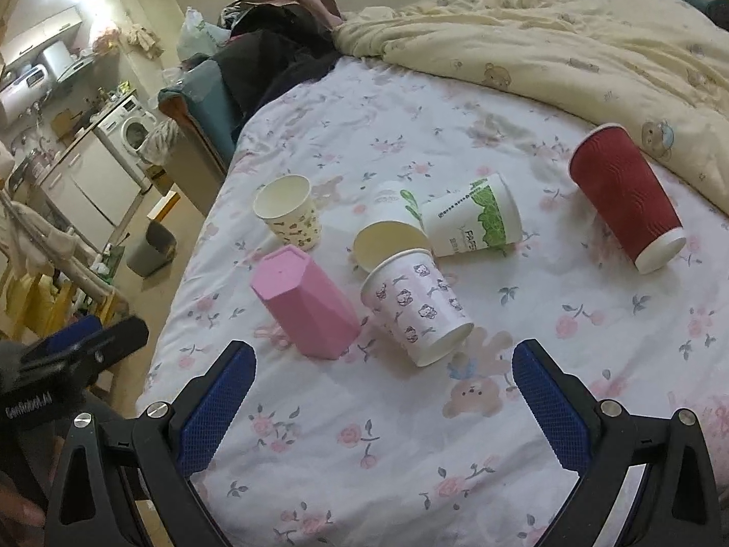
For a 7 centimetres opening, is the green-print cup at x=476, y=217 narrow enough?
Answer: Yes.
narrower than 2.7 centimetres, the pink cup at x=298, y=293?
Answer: No.
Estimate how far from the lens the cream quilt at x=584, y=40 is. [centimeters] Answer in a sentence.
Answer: The cream quilt at x=584, y=40 has a depth from the camera of 40.3 centimetres.
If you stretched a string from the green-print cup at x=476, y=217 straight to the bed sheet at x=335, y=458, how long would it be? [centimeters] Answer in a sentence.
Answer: The Euclidean distance from the green-print cup at x=476, y=217 to the bed sheet at x=335, y=458 measures 23.0 centimetres.
